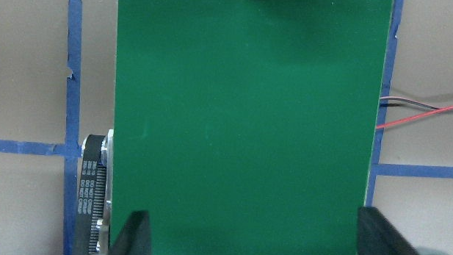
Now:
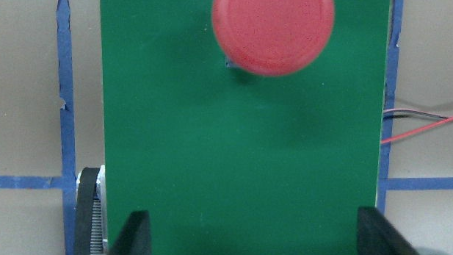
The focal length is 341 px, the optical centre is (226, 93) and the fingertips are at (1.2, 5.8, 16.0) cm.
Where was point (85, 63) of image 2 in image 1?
[95, 34]
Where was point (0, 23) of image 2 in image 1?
out of view
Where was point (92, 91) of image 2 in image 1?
[100, 62]
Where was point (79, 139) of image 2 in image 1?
[84, 109]
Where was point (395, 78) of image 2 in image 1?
[392, 67]
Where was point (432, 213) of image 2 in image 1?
[419, 200]
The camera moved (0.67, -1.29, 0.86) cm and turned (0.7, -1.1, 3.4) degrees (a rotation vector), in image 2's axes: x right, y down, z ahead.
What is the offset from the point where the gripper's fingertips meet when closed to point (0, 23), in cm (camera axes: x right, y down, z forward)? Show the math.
Match in image 1: out of view, so can't triangulate
Estimated depth ≈ 24.0 cm
Right of the camera = (x - centre x) × depth / focal length = (0 - 226) × 24.0 / 341 = -15.9 cm
Down from the camera = (y - centre y) × depth / focal length = (23 - 93) × 24.0 / 341 = -4.9 cm
From the fingertips = (right, down, depth) - fingertips = (-15.9, -4.9, 24.0) - (1.2, 5.8, 16.0) = (-17.1, -10.7, 8.0) cm
Would the fingertips close on that exact spot? no
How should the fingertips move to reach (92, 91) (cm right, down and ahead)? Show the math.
Match in image 1: (100, 62)
Lens distortion: small
With the camera's turn undone = (100, 62) rotated by (-0.7, 1.1, -3.4) degrees = (106, 74)
Disparity in y = 74 - 91 = -17 px
Pixels from centre = 74 - 93 = -19 px
Depth = (focal length × move down - pixels from centre × move ahead) / disparity = (341 × (-1.29) - (-19) × 0.86) / (-17) = (-439.89 - (-16.34)) / (-17) = -423.55 / (-17) = 24.9 cm
Right of the camera = (x - centre x) × depth / focal length = (92 - 226) × 24.9 / 341 = -9.8 cm
Down from the camera = (y - centre y) × depth / focal length = (91 - 93) × 24.9 / 341 = -0.1 cm
From the fingertips = (right, down, depth) - fingertips = (-9.8, -0.1, 24.9) - (1.2, 5.8, 16.0) = (-11.0, -5.9, 8.9) cm
Would the fingertips close on that exact spot? no
